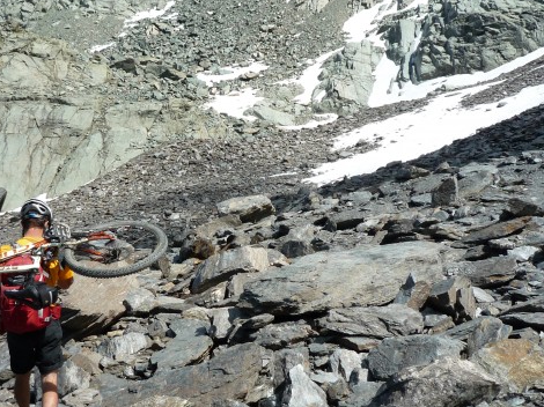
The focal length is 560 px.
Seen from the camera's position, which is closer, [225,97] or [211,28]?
[225,97]

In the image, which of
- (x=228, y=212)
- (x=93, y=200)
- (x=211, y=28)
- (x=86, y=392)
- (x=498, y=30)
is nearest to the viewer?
(x=86, y=392)

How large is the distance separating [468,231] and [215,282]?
3.83 metres

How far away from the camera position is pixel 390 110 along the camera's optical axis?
28.5 m

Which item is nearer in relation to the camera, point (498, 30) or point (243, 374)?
point (243, 374)

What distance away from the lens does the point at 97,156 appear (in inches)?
977

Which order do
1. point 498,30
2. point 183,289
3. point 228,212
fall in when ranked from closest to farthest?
point 183,289
point 228,212
point 498,30

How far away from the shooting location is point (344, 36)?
40533 mm

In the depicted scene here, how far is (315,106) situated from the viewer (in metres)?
31.9

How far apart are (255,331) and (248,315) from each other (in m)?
0.35

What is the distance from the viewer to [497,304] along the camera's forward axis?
607cm

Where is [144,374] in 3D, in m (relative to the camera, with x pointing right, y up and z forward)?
(-1.47, -1.95, 6.30)

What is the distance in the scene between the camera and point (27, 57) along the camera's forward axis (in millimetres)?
29771

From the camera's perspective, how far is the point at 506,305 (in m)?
5.99

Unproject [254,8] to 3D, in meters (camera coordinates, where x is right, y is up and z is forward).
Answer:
(-1.55, 15.82, 45.73)

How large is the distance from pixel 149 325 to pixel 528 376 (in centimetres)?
468

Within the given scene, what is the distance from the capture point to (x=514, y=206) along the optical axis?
8.84 metres

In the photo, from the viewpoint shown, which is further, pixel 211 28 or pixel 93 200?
pixel 211 28

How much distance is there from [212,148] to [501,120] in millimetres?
10942

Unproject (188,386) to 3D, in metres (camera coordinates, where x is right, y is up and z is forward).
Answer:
(-0.78, -1.69, 5.12)

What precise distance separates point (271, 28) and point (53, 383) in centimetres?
4011

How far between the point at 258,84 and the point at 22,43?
1402 centimetres

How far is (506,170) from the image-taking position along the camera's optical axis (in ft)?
40.5
